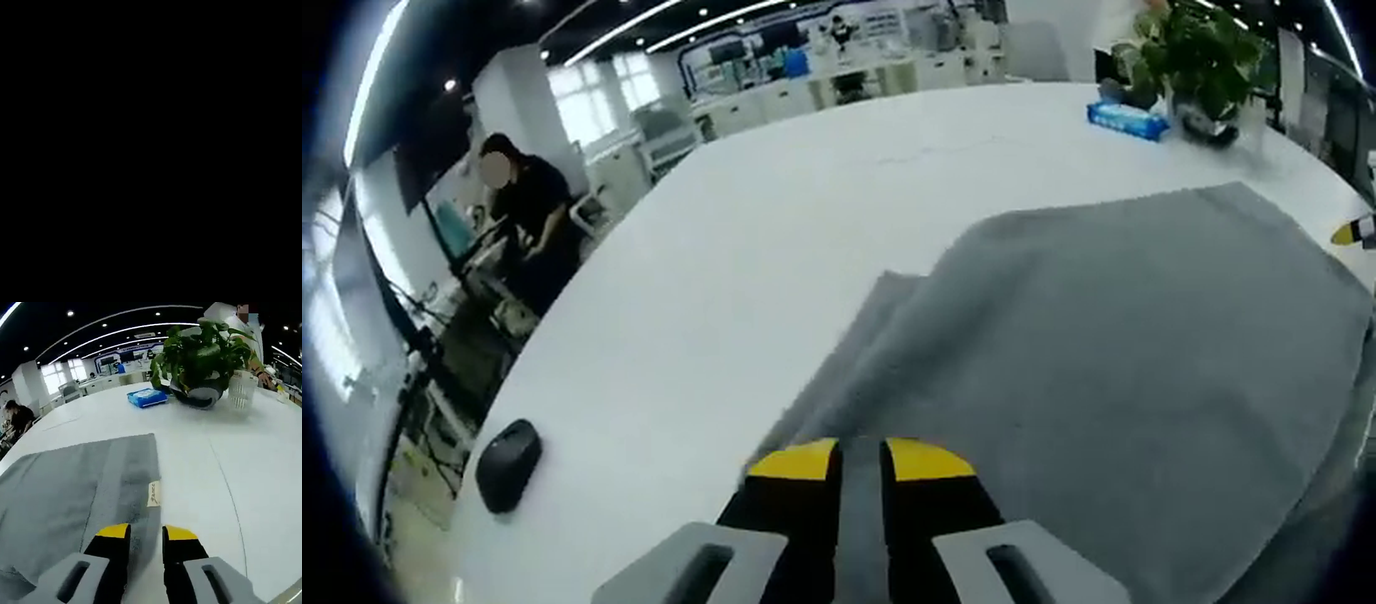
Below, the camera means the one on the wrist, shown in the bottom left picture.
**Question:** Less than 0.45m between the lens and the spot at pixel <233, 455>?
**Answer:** yep

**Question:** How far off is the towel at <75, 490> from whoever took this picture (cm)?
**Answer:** 19.9cm

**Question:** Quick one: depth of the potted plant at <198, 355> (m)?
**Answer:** 0.249m

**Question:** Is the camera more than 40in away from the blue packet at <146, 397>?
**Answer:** nope

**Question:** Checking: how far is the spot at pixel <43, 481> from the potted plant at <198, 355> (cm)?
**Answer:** 48.3cm

